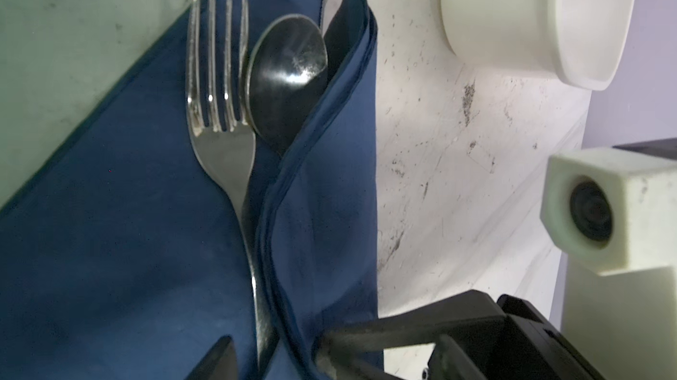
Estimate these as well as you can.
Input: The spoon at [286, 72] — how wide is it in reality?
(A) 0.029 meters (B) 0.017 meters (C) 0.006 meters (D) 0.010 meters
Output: A
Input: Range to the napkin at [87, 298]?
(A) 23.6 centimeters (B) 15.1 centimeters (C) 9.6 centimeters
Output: C
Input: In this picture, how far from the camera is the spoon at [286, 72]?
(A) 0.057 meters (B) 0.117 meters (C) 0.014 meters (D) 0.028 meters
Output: B
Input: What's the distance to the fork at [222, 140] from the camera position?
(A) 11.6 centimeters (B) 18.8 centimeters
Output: A
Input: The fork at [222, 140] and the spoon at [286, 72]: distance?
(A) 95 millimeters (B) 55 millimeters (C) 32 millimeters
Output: C
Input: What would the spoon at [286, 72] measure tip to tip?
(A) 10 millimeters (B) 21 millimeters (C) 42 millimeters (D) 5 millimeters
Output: C
